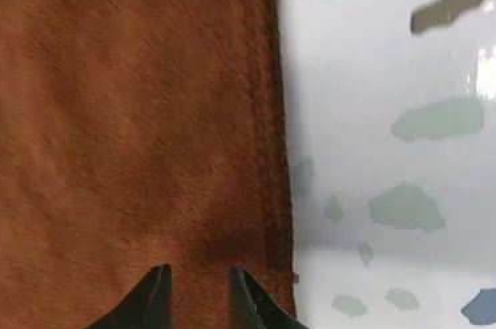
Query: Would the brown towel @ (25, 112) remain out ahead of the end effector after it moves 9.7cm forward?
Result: no
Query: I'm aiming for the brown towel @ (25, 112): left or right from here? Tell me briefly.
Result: left
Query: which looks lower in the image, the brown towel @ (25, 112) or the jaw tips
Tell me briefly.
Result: In the image, the jaw tips appear lower than the brown towel @ (25, 112).
